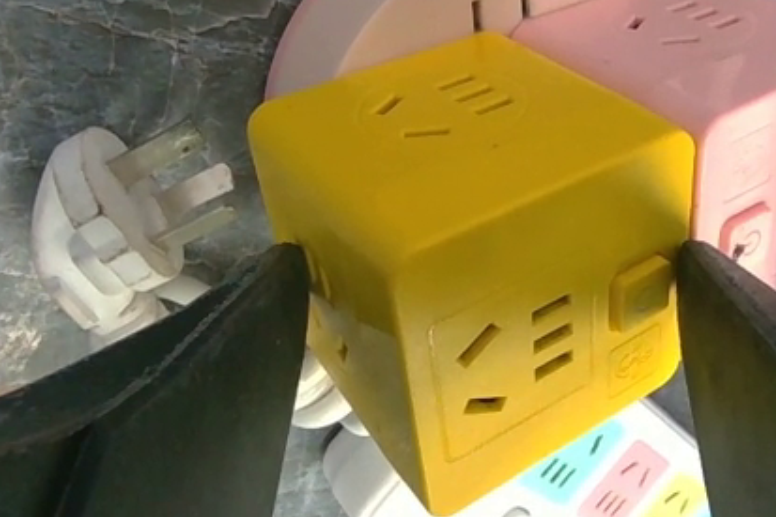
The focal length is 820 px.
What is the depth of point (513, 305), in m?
0.125
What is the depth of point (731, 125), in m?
0.141
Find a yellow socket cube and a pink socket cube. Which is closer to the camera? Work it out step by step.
Yellow socket cube: at (478, 185), depth ≈ 12.2 cm
Pink socket cube: at (728, 57), depth ≈ 15.9 cm
Depths: 12.2 < 15.9
Closer to the camera: yellow socket cube
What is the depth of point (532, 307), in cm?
12.7
